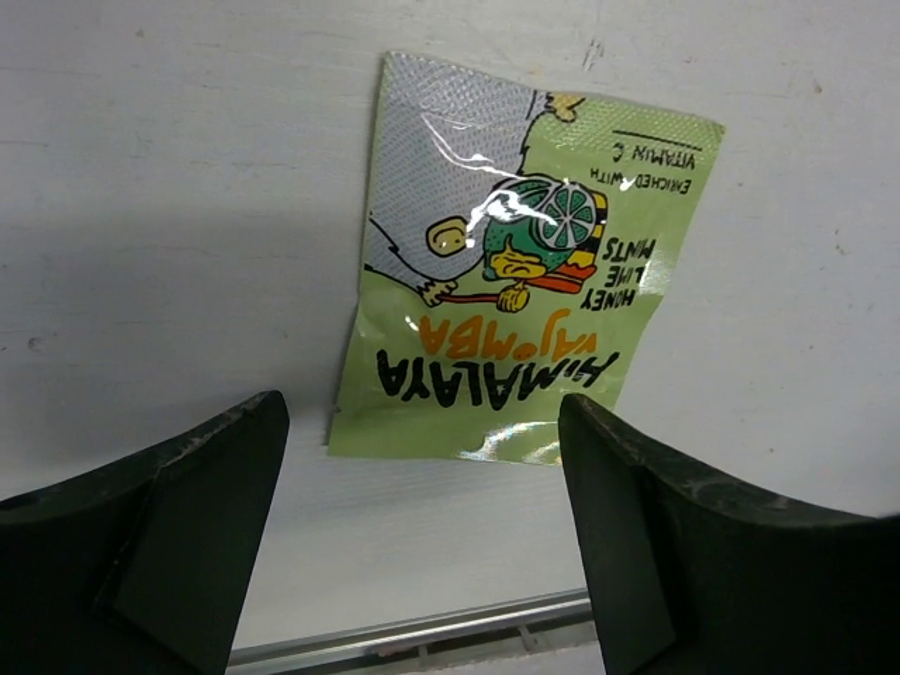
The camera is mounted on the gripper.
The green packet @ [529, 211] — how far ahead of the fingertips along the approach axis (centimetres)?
Approx. 2.8 centimetres
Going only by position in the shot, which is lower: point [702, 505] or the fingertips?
Point [702, 505]
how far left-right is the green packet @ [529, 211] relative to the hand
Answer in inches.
Right by 1.1 inches
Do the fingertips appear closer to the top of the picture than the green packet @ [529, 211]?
No
